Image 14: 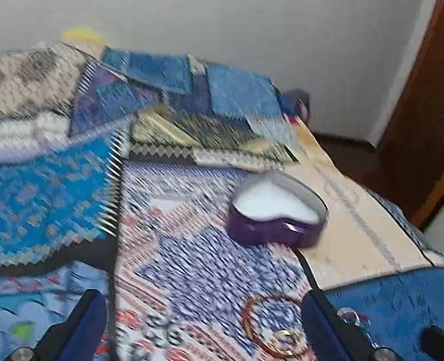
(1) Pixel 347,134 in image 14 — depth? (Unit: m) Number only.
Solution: 2.121
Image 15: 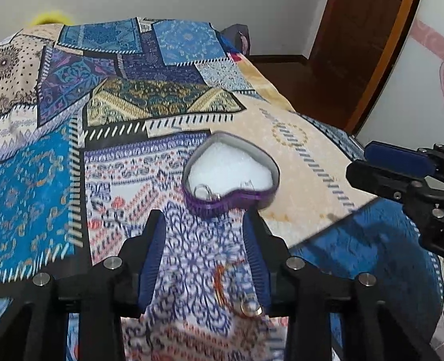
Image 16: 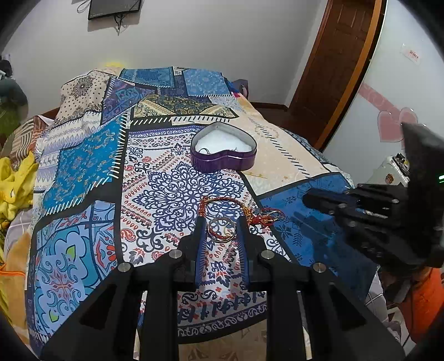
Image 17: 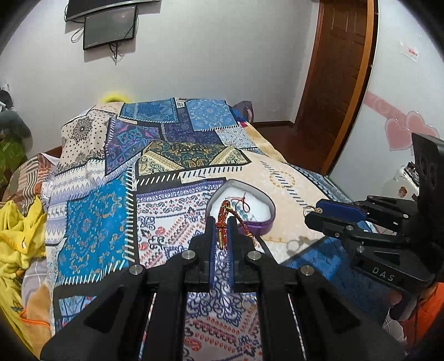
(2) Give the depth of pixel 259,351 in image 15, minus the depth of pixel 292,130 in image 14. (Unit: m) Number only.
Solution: -0.608
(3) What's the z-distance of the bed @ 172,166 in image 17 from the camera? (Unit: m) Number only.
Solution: 0.322
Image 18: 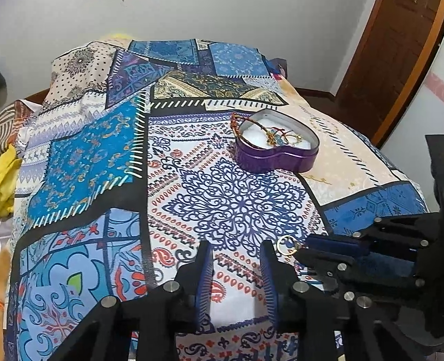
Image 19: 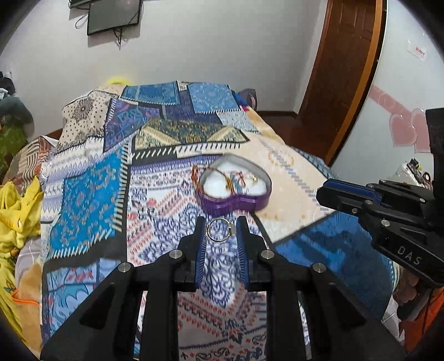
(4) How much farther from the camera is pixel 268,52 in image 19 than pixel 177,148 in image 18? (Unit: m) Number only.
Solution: 1.049
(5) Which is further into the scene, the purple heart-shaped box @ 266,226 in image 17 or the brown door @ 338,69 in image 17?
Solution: brown door
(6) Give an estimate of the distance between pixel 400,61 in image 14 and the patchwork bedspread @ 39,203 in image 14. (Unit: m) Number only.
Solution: 2.312
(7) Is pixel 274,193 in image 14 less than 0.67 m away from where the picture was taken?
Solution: yep
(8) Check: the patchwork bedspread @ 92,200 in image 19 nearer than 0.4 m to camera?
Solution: yep
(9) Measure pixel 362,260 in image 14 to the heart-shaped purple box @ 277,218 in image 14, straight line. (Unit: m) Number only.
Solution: 0.102
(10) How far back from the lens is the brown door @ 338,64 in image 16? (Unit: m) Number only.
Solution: 1.176
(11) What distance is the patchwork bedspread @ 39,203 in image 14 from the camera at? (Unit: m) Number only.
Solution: 0.288
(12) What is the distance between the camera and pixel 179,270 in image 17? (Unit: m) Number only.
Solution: 0.069
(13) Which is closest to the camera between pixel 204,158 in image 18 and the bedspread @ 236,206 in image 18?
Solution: bedspread @ 236,206 in image 18
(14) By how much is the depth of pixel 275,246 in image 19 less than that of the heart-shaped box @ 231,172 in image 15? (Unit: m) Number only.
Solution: 0.076
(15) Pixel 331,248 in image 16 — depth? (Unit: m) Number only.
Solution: 0.166
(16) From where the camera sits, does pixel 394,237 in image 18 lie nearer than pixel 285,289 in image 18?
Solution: nope
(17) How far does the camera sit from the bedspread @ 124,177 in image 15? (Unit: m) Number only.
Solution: 0.263
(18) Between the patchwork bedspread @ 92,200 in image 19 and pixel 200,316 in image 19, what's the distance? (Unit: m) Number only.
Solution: 0.219
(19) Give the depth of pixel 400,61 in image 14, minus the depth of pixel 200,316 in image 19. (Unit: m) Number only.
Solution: 1.694
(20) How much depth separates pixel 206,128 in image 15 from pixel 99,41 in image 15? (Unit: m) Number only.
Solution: 0.234
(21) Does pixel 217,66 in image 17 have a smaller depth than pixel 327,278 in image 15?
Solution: nope
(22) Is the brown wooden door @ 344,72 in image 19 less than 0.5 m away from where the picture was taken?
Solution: nope
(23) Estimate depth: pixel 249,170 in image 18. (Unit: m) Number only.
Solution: 0.238
